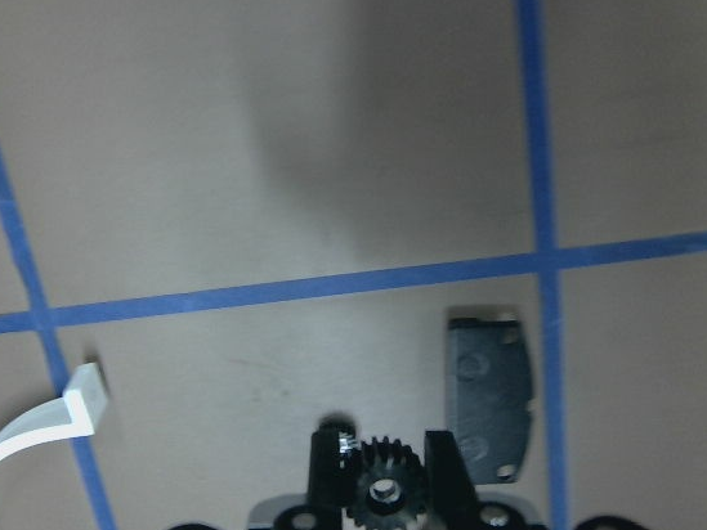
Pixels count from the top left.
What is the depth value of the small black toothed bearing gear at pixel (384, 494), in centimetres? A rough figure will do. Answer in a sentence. The depth of the small black toothed bearing gear at pixel (384, 494) is 13 cm.
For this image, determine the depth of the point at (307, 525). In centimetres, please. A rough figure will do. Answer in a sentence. From the viewpoint of this photo, the point at (307, 525) is 11 cm away.
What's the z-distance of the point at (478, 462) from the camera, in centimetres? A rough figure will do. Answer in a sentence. The point at (478, 462) is at a depth of 30 cm.
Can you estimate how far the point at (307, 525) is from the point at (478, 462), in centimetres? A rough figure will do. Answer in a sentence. The point at (478, 462) and the point at (307, 525) are 21 cm apart.
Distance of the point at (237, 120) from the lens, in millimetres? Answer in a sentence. From the viewpoint of this photo, the point at (237, 120) is 257 mm away.
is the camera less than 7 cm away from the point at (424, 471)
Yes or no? No
